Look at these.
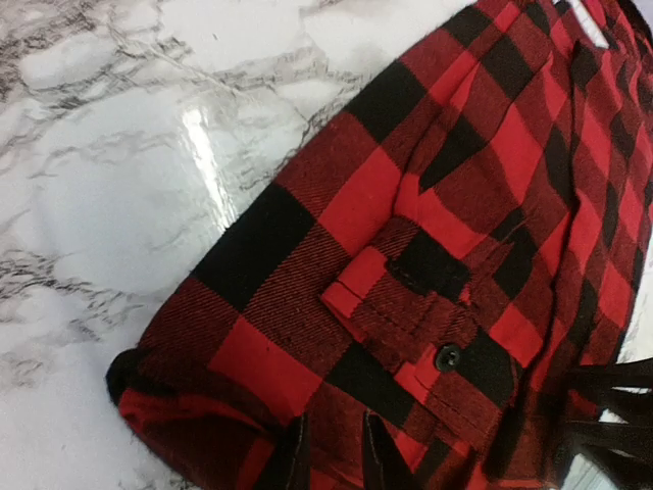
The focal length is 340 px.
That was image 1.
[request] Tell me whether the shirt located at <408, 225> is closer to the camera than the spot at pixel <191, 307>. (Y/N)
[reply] N
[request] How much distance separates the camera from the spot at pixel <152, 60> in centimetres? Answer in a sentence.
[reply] From where the picture was taken, the spot at pixel <152, 60> is about 9.8 cm away.
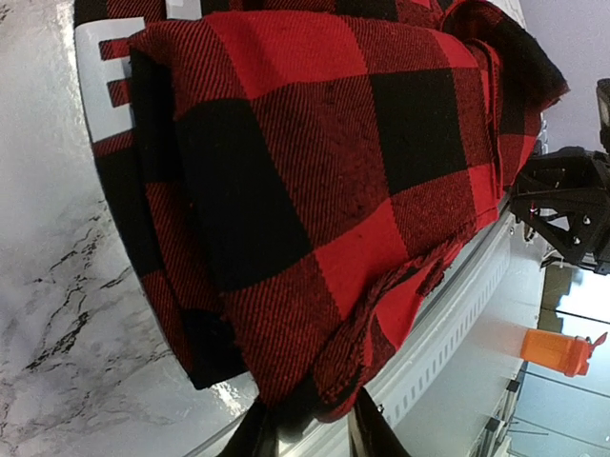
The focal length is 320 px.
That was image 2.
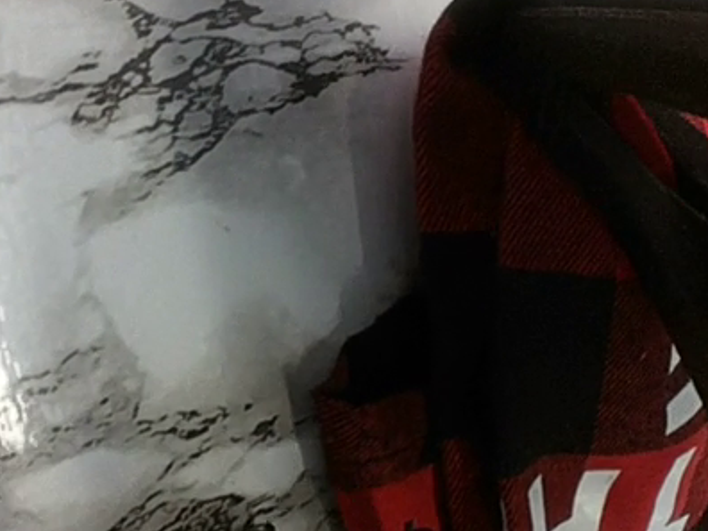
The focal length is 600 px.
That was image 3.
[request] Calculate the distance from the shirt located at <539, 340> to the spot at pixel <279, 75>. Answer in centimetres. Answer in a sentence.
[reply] A straight line from the shirt located at <539, 340> to the spot at pixel <279, 75> would be 6.5 cm long.
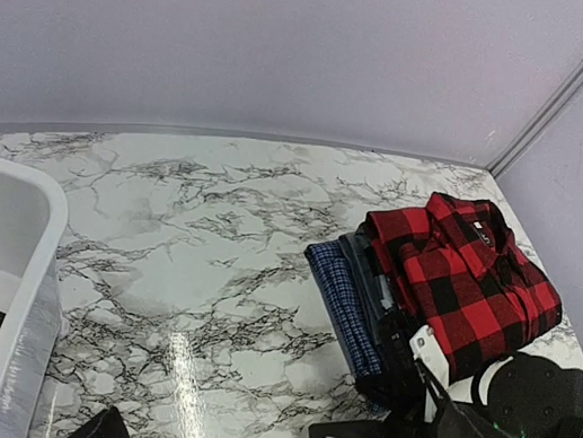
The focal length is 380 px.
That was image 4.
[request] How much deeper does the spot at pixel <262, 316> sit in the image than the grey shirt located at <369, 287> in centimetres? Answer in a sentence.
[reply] How much farther the spot at pixel <262, 316> is than the grey shirt located at <369, 287> from the camera: 5.8 cm.
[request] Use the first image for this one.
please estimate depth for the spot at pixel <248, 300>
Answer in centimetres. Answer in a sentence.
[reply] The camera sees the spot at pixel <248, 300> at a depth of 10.3 cm.
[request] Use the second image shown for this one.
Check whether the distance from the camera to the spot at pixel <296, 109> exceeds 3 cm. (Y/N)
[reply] Y
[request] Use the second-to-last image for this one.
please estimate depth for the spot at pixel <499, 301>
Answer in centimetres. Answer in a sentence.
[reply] The camera is separated from the spot at pixel <499, 301> by 10.3 cm.
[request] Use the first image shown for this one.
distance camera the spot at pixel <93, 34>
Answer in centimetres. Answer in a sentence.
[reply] The z-distance from the camera to the spot at pixel <93, 34> is 8.9 cm.
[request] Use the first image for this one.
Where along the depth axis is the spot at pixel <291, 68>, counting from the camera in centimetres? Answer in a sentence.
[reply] The z-distance from the camera to the spot at pixel <291, 68> is 11.8 cm.
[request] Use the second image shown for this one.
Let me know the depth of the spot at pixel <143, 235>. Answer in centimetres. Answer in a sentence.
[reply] The camera's distance to the spot at pixel <143, 235> comes out to 8.8 cm.
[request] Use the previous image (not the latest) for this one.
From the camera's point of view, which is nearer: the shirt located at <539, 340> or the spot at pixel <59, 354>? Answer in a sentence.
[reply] Between the shirt located at <539, 340> and the spot at pixel <59, 354>, the one closer to the camera is the spot at pixel <59, 354>.
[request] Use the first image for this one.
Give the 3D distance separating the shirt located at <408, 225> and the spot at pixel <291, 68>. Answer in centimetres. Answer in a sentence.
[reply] Measured in 3D, the distance from the shirt located at <408, 225> to the spot at pixel <291, 68> is 7.4 cm.
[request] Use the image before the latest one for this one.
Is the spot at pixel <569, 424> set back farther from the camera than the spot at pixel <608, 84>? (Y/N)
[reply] Y
